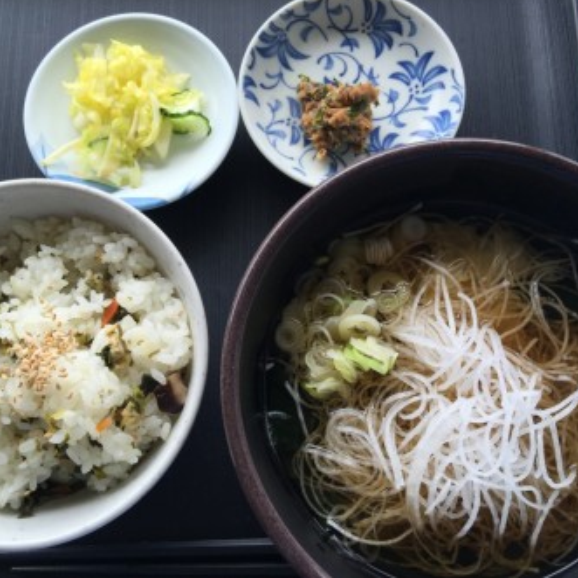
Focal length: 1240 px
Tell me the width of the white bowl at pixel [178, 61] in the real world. ~9 centimetres
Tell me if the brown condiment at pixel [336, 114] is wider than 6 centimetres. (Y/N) N
